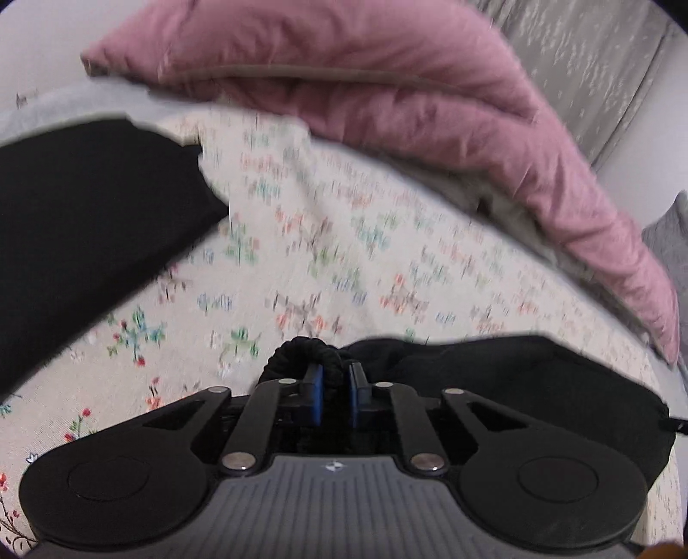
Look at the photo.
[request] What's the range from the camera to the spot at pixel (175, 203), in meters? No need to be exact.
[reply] ~0.20 m
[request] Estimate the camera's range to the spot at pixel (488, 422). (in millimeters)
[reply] ~78 mm
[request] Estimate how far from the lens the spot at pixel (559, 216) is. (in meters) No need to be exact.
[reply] ~0.45 m
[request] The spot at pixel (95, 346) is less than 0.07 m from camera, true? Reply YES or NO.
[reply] NO
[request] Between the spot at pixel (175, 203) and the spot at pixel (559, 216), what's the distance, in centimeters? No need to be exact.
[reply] ~58 cm
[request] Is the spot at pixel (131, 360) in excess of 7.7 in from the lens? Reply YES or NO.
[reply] NO
